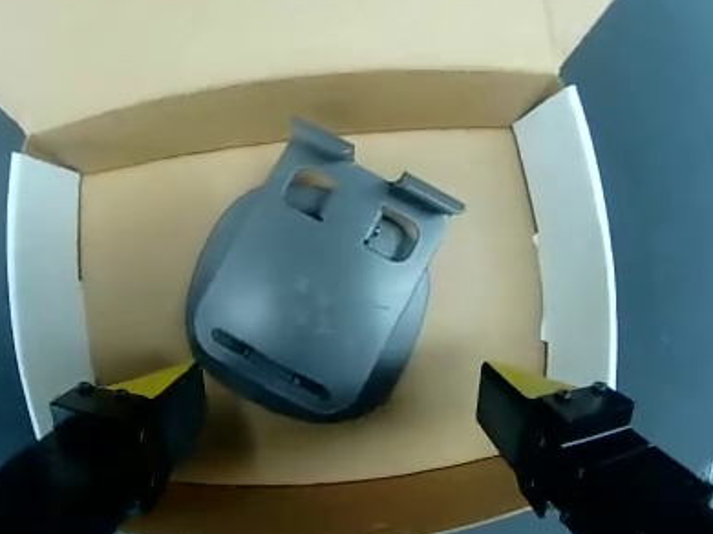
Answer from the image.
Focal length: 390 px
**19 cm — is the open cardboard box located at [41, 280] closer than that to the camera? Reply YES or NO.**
YES

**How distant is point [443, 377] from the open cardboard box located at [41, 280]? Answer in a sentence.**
As the crow flies, the open cardboard box located at [41, 280] to point [443, 377] is 16.1 cm.

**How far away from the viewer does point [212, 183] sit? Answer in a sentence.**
The camera sees point [212, 183] at a depth of 14.0 cm.

